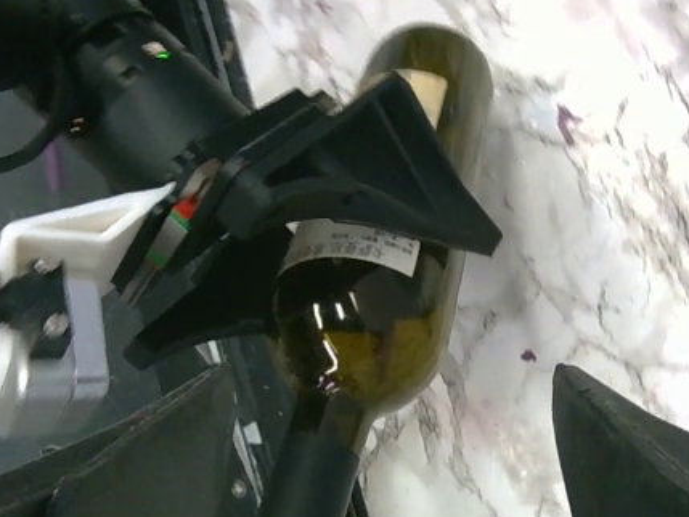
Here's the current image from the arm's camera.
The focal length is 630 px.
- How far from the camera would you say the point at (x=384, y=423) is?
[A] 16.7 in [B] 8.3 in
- A
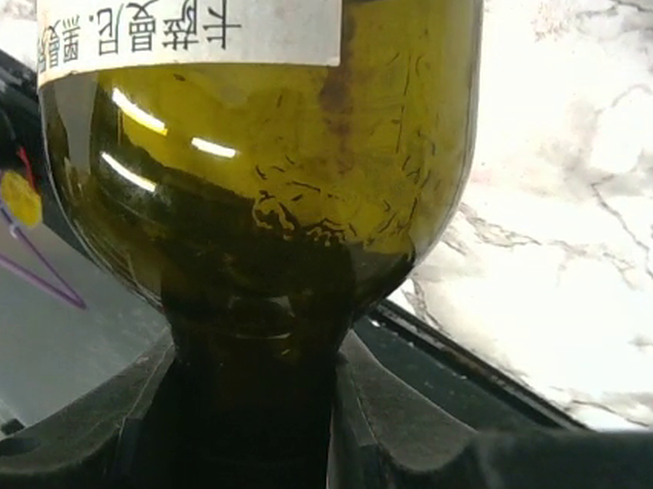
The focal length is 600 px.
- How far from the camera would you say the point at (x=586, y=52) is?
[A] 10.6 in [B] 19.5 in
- A
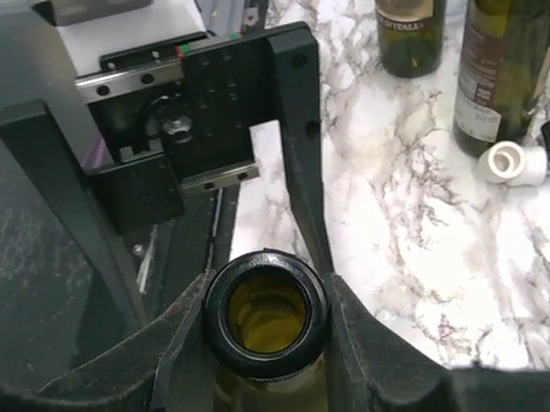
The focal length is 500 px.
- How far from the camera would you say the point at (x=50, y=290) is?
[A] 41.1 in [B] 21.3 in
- B
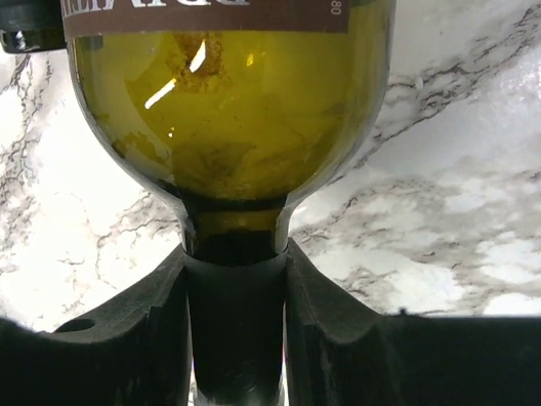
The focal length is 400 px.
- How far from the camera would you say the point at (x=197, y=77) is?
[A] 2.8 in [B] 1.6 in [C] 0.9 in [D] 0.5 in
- A
